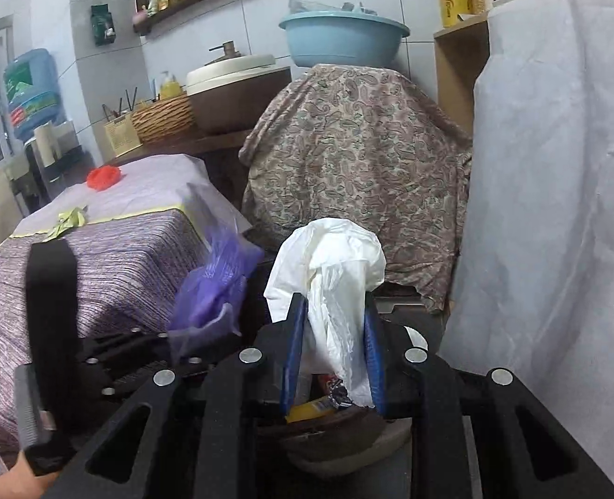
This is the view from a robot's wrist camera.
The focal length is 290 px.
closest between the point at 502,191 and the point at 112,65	point at 502,191
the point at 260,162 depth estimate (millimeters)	698
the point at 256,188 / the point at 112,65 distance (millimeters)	987
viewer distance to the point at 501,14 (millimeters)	197
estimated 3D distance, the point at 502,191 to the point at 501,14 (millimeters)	232
